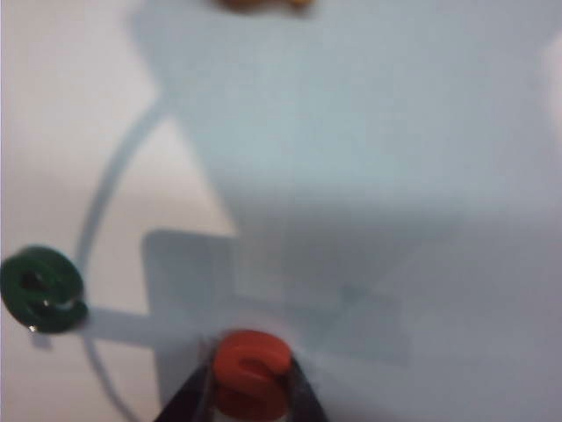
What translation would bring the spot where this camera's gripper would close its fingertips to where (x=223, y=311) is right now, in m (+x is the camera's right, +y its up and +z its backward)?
(-0.007, 0.012, -0.004)

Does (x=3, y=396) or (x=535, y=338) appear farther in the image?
(x=3, y=396)

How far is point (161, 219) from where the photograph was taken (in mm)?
94

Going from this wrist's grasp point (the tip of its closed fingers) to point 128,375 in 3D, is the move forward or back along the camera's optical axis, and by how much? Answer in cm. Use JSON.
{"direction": "forward", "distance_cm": 1.9}

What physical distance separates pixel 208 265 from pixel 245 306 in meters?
0.014

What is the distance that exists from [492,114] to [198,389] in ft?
0.256

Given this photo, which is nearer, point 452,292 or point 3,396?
point 452,292

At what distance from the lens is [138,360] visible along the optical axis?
0.112 m

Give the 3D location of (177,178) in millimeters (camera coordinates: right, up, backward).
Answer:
(-24, 7, -90)

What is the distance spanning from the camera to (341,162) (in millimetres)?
81

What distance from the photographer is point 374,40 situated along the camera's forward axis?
0.072 meters

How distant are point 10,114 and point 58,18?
26 mm

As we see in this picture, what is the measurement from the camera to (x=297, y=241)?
0.089 meters

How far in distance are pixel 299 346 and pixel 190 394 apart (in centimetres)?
2.9

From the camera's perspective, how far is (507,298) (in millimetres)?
84

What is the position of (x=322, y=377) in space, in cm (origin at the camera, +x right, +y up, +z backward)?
(0.9, -4.2, -10.1)

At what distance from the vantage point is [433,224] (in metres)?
0.081

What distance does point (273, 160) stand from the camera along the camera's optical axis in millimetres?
83

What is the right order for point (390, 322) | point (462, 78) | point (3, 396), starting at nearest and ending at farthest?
point (462, 78) < point (390, 322) < point (3, 396)

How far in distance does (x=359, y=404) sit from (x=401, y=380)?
13mm

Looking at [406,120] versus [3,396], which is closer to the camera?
[406,120]

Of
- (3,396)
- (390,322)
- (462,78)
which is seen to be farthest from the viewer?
(3,396)

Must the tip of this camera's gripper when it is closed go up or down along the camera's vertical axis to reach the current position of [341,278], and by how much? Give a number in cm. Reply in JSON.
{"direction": "up", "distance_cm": 2.2}

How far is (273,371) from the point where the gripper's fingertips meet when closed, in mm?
6

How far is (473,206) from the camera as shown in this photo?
0.079 meters

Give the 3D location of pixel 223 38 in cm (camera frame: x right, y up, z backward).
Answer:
(-1.2, 3.3, -7.7)

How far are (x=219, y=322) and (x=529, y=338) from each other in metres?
0.071
